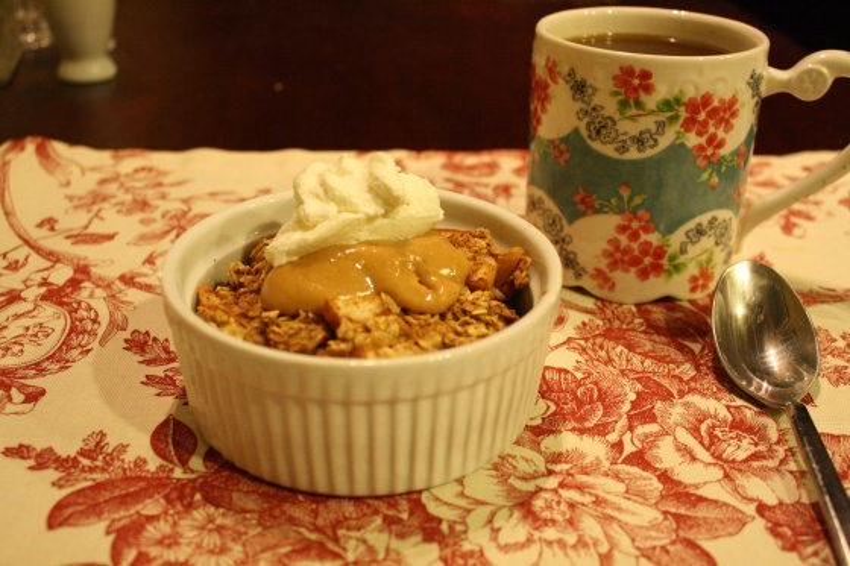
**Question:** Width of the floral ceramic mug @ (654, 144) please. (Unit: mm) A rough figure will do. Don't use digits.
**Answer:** Eighty-eight millimetres.

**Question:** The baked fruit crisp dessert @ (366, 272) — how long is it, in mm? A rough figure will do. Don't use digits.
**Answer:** Eighty-seven millimetres.

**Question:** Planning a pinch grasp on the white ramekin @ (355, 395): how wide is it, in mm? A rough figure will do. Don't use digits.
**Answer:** Eighty-eight millimetres.

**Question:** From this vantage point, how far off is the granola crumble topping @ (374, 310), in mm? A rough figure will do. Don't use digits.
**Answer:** Three hundred seven millimetres.

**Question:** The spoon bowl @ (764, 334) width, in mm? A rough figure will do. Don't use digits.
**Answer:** Twenty-nine millimetres.

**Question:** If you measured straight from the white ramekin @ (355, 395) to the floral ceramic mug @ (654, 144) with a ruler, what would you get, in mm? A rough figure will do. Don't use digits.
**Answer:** One hundred forty-one millimetres.

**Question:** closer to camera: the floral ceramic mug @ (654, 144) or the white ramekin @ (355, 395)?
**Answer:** The white ramekin.

